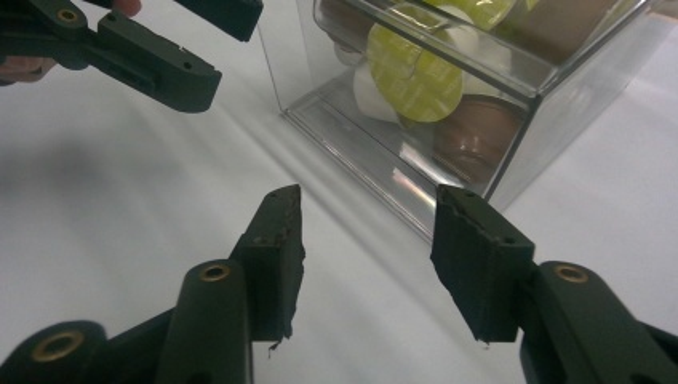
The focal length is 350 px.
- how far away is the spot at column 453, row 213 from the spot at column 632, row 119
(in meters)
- 0.219 metres
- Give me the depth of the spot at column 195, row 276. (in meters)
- 0.069 metres
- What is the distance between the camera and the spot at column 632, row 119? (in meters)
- 0.226 metres
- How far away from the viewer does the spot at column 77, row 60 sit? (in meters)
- 0.118 metres
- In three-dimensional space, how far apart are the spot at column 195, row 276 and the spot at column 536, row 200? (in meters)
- 0.192 metres
